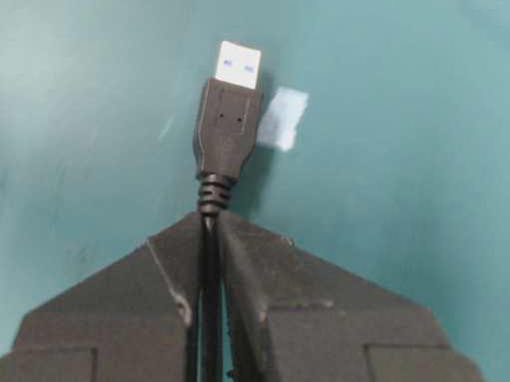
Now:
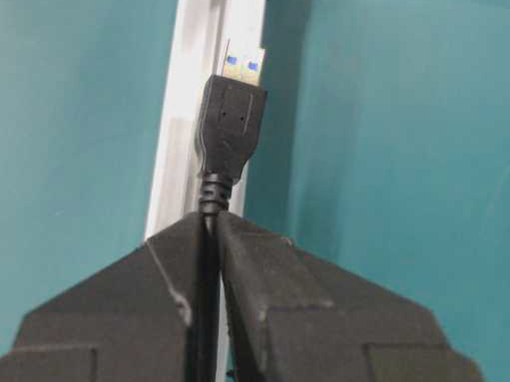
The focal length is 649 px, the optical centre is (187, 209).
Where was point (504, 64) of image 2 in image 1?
out of view
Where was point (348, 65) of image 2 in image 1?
out of view
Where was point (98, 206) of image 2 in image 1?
[490, 186]
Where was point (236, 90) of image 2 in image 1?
moved
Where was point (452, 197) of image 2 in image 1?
out of view
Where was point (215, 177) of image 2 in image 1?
moved
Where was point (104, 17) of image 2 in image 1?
out of view
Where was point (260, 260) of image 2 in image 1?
on the gripper
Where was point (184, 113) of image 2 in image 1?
out of view
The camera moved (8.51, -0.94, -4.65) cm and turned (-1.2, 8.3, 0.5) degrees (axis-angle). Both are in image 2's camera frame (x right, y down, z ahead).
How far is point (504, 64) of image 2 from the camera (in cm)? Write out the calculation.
In image 1: out of view, so can't triangulate
Depth by eye ≈ 25.3 cm
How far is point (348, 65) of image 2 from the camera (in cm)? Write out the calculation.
In image 1: out of view, so can't triangulate
Depth by eye ≈ 24.8 cm
